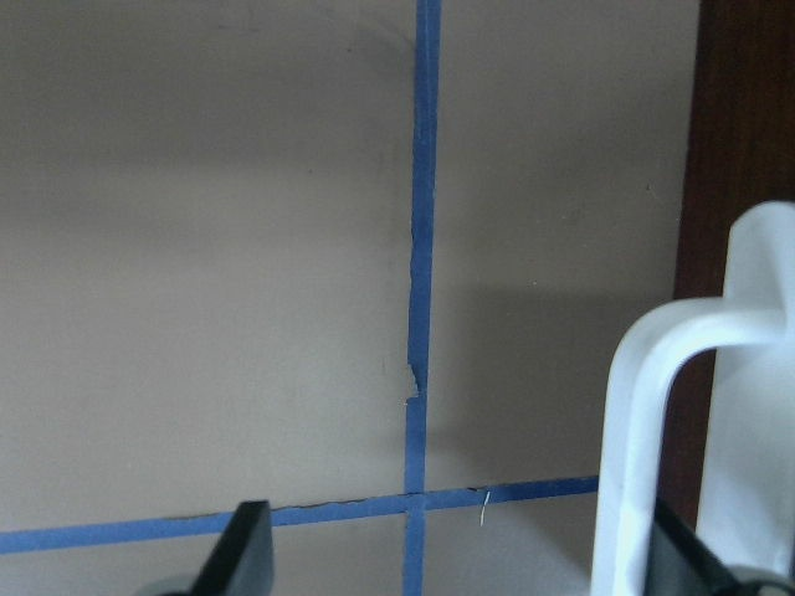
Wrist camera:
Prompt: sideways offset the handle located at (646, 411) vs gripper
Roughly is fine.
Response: 5 cm to the right.

